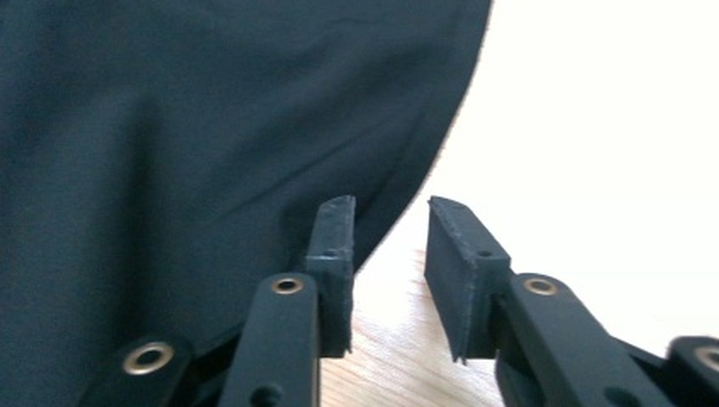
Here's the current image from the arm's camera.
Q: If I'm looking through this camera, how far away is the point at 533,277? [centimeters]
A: It's about 7.2 centimetres away.
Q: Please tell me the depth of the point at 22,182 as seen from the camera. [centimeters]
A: Around 15.7 centimetres.
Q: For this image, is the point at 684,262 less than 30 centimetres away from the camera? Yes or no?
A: Yes
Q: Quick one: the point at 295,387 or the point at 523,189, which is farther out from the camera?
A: The point at 523,189 sits farther back.
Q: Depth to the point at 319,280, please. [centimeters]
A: Maybe 7.6 centimetres.
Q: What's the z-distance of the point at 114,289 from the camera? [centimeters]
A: Estimated at 12.9 centimetres.
